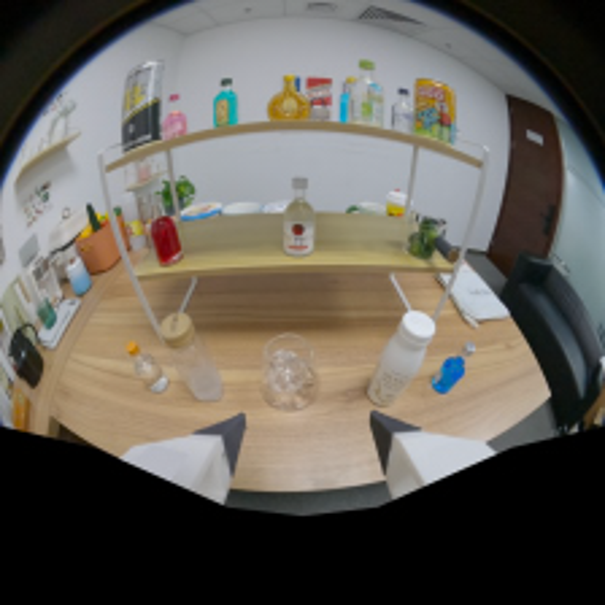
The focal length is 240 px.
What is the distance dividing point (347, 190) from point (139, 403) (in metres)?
2.14

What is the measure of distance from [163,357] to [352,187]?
6.740 ft

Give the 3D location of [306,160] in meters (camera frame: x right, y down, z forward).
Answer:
(0.033, -1.220, 1.740)

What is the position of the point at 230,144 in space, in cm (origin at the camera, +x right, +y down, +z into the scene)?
(-60.4, -134.7, 158.3)

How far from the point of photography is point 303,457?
252 mm

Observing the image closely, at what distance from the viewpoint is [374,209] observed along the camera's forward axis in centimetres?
68.2

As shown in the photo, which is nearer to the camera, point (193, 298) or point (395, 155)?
point (193, 298)

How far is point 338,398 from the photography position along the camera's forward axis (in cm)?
31.9

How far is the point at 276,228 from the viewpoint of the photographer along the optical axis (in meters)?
0.37

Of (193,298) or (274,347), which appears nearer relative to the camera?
(274,347)

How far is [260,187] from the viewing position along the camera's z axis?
6.174 ft

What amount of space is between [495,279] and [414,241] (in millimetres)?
2608

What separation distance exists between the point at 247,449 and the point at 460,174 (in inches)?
108.11

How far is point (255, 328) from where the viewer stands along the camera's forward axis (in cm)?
42.2

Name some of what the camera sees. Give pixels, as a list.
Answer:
- glass (290, 371)

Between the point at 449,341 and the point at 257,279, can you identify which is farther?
the point at 257,279

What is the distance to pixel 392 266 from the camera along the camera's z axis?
0.29 metres

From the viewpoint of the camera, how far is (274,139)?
5.219 ft
